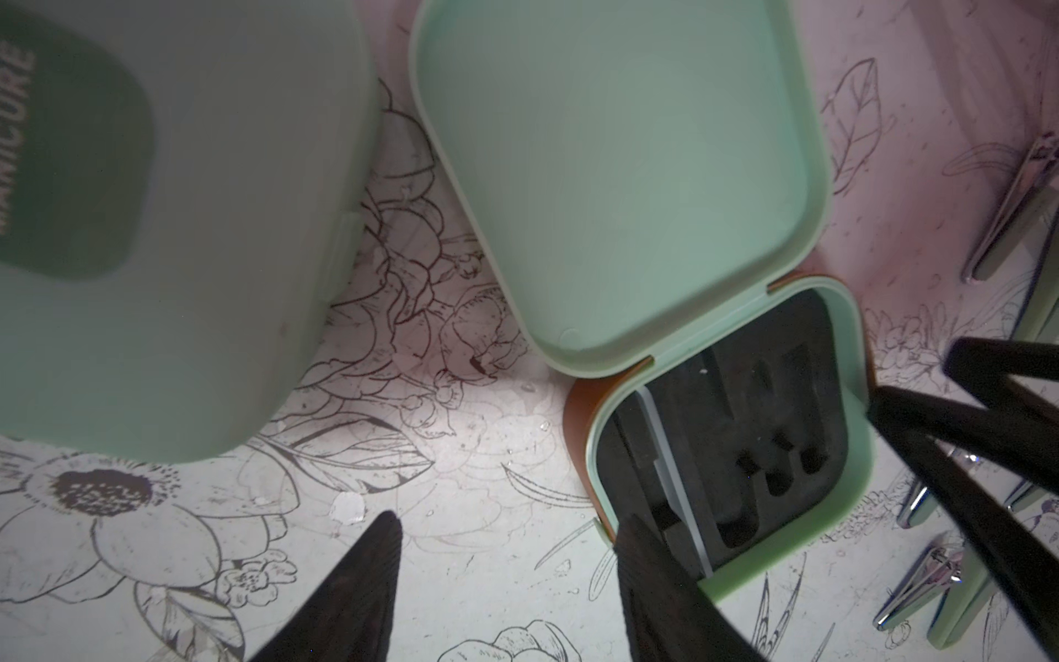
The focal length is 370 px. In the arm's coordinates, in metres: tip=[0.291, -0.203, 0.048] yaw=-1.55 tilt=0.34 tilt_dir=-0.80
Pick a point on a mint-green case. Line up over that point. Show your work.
Mint-green case: at (623, 127)
Where the gripper would land: (485, 452)
Offset right in the picture ≈ 0.042 m
Offset up in the picture ≈ 0.099 m
Picture right, in the arm's axes = (cos(yaw), sin(yaw)) = (cos(-1.55), sin(-1.55)) = (0.021, -1.000)
Picture up, in the arm's axes = (-sin(yaw), cos(yaw)) = (1.000, 0.021)
Move = offset right · picture right + offset up · picture up = 0.042 · (0.021, -1.000) + 0.099 · (1.000, 0.021) = (0.100, -0.040) m
New position = tip + move = (0.291, -0.203) + (0.100, -0.040) = (0.391, -0.243) m
Distance to move = √(0.100² + (-0.040)²) = 0.108 m
Lined up before moving (within 0.02 m)? 0.108 ≥ 0.02, so no
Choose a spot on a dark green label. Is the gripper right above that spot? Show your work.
Dark green label: at (75, 108)
Where the gripper would land: (485, 452)
Offset right in the picture ≈ -0.076 m
Offset up in the picture ≈ 0.091 m
Picture right, in the arm's axes = (cos(yaw), sin(yaw)) = (cos(-1.55), sin(-1.55)) = (0.021, -1.000)
Picture up, in the arm's axes = (-sin(yaw), cos(yaw)) = (1.000, 0.021)
Move = offset right · picture right + offset up · picture up = -0.076 · (0.021, -1.000) + 0.091 · (1.000, 0.021) = (0.089, 0.078) m
New position = tip + move = (0.291, -0.203) + (0.089, 0.078) = (0.380, -0.125) m
Distance to move = √(0.089² + 0.078²) = 0.118 m
Lined up (within 0.02 m)? 0.118 ≥ 0.02, so no
